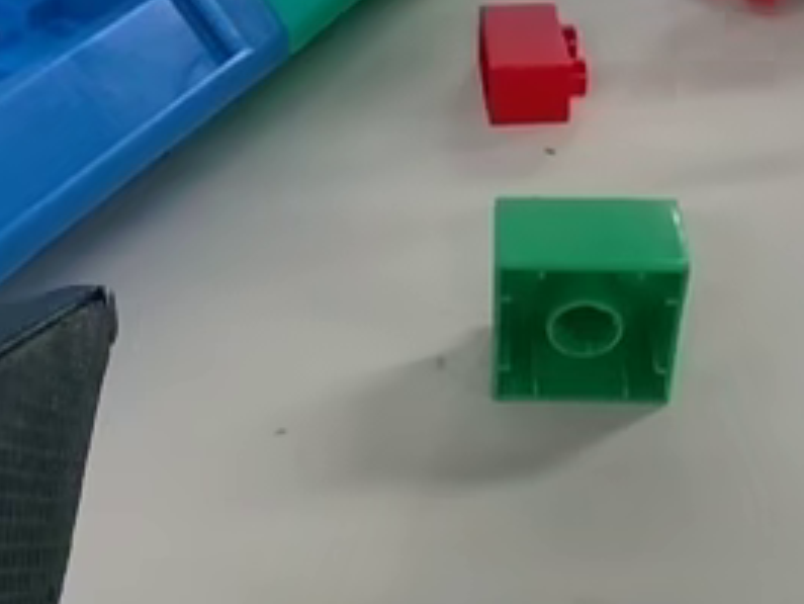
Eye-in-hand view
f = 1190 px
1. would the green brick at (593, 271) be more than 0.05 m across
Return JSON.
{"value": false}
2. Is the red block at (532, 56)'s width under 0.062 m? Return JSON.
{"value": true}
3. If you stretched a string from the green brick at (593, 271) straight to the red block at (532, 56), how long would it be (meters)? Round it. Return JSON.
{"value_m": 0.10}
4. From where this photo was taken, how far away is the green brick at (593, 271) (meters)? Round it. Return JSON.
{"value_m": 0.20}
